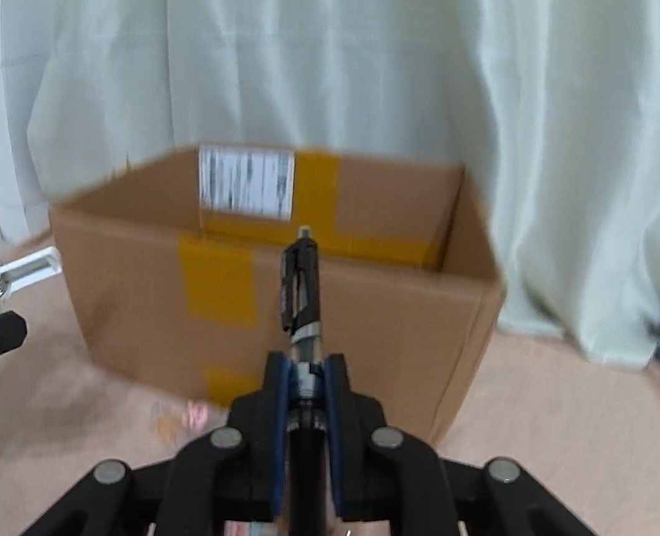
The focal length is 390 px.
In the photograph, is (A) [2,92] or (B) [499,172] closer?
(B) [499,172]

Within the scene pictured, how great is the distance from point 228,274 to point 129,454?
0.180m

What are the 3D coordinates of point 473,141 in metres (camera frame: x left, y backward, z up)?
(-0.143, -0.345, 0.124)

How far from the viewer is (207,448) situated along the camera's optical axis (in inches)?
2.78

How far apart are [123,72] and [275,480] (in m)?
0.487

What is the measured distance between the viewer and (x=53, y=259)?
0.570 ft

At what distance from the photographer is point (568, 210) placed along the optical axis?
1.167ft

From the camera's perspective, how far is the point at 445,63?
13.09 inches

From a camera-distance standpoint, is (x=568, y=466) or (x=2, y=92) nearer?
(x=568, y=466)

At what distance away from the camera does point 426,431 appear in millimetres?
255

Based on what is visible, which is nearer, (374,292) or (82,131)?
(374,292)

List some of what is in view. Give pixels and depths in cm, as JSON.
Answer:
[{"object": "black pen", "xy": [301, 303], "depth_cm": 14.1}]

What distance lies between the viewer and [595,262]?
1.133 feet

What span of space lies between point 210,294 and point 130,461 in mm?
159

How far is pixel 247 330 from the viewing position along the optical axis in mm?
241

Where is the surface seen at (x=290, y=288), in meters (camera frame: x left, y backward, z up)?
(0.015, -0.149, -0.008)

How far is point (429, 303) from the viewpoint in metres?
0.200

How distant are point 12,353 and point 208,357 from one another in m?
0.273
